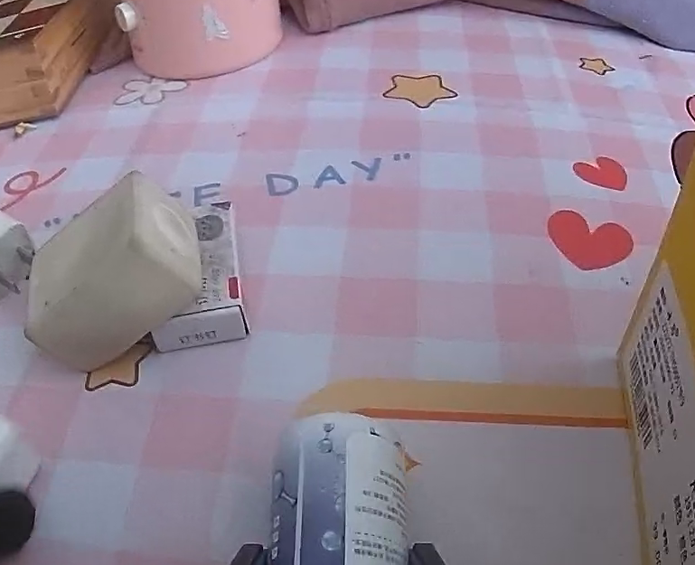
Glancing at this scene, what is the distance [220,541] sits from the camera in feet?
0.55

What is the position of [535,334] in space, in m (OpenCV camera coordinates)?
(0.061, 0.016, 0.214)

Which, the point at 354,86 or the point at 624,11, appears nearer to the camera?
the point at 354,86

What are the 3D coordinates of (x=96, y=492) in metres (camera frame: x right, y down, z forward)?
(-0.073, 0.058, 0.178)

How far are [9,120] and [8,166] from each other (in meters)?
0.04

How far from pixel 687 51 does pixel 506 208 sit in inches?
9.04

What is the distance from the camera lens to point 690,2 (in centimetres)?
36.8

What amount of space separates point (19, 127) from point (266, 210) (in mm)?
164

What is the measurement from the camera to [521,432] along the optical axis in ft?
0.62

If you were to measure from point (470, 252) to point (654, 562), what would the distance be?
127mm

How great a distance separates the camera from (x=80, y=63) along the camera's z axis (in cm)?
35.0

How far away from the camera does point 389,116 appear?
1.014ft

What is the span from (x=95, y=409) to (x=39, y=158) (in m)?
0.16

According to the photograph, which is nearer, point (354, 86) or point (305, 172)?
point (305, 172)

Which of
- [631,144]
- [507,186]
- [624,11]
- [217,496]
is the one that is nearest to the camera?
[217,496]

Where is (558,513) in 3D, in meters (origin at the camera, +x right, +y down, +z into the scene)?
(0.058, 0.061, 0.169)

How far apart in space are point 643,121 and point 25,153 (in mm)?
306

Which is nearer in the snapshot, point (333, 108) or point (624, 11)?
point (333, 108)

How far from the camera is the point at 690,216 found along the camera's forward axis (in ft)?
0.49

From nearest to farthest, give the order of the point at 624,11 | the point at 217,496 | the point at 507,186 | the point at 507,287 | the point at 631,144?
1. the point at 217,496
2. the point at 507,287
3. the point at 507,186
4. the point at 631,144
5. the point at 624,11

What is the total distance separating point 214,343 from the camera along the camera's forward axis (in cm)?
21.4

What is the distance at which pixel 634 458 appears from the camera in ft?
0.58

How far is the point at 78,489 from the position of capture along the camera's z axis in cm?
17.9
